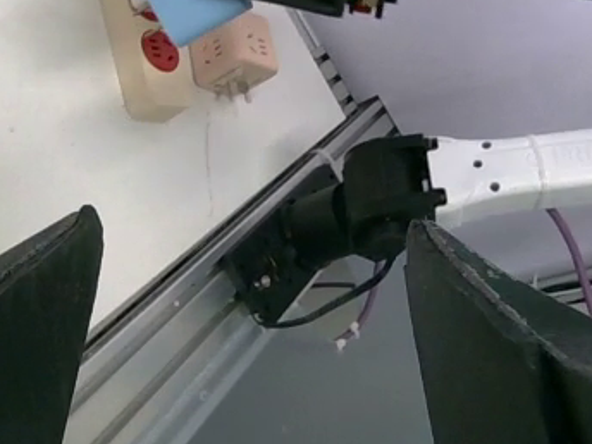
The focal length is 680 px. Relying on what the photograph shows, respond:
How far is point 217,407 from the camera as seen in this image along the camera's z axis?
49.8 cm

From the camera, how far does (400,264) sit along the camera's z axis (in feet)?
2.485

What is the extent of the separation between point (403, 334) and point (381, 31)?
1.162 ft

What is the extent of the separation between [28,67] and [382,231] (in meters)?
0.284

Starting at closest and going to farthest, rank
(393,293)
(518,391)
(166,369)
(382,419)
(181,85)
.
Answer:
(518,391), (166,369), (181,85), (382,419), (393,293)

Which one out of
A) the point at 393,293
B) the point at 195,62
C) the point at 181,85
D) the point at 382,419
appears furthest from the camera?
the point at 393,293

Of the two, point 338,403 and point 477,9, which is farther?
point 477,9

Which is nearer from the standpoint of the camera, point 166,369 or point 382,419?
point 166,369

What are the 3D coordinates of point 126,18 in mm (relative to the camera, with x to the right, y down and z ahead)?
(-133, -159, 511)

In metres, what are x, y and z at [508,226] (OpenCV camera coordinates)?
(0.265, 0.004, 0.852)

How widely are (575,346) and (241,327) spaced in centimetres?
47.2

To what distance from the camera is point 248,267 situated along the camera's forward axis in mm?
552

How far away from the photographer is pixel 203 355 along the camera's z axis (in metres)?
0.504

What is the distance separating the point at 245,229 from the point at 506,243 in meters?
0.424

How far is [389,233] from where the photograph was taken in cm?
51.6

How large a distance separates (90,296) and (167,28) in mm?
225

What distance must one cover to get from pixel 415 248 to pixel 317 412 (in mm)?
463

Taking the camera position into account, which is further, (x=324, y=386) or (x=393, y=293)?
(x=393, y=293)

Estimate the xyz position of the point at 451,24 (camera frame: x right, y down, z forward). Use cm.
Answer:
(17.9, -22.6, 75.7)

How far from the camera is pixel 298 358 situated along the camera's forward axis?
0.581 meters

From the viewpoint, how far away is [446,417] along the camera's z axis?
0.119m

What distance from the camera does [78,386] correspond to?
419 millimetres

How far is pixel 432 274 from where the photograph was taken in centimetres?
12.7
